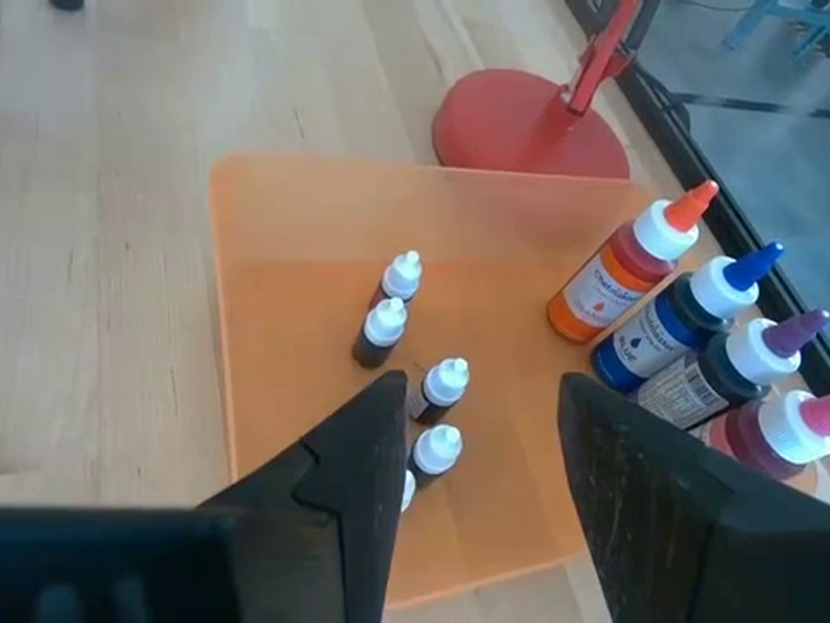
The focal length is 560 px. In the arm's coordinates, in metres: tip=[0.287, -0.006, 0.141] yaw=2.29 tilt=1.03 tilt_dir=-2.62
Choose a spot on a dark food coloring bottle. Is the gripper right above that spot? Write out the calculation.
Dark food coloring bottle: at (431, 400)
Going straight down, the gripper lands at: (340, 570)
Error right in the image ≈ 0.031 m
Error up in the image ≈ 0.069 m
Image right, in the arm's axes = (cos(yaw), sin(yaw)) = (cos(2.29), sin(2.29)) = (-0.659, 0.752)
Image up, in the arm's axes = (-sin(yaw), cos(yaw)) = (-0.752, -0.659)
Move = error right * image right + error up * image up = 0.031 * (-0.659, 0.752) + 0.069 * (-0.752, -0.659) = (-0.072, -0.022) m
Goal = tip + move = (0.287, -0.006) + (-0.072, -0.022) = (0.215, -0.028) m
Length of the move = sqrt((-0.072)^2 + (-0.022)^2) = 0.075 m
Lined up (within 0.02 m)? 0.075 >= 0.02, so no
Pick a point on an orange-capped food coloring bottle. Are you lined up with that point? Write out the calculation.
Orange-capped food coloring bottle: at (638, 253)
Going straight down, the gripper lands at: (340, 570)
Error right in the image ≈ 0.128 m
Error up in the image ≈ 0.146 m
Image right, in the arm's axes = (cos(yaw), sin(yaw)) = (cos(2.29), sin(2.29)) = (-0.659, 0.752)
Image up, in the arm's axes = (-sin(yaw), cos(yaw)) = (-0.752, -0.659)
Move = error right * image right + error up * image up = 0.128 * (-0.659, 0.752) + 0.146 * (-0.752, -0.659) = (-0.194, 0.000) m
Goal = tip + move = (0.287, -0.006) + (-0.194, 0.000) = (0.093, -0.006) m
Length of the move = sqrt((-0.194)^2 + 0.000^2) = 0.194 m
Lined up (within 0.02 m)? 0.194 >= 0.02, so no
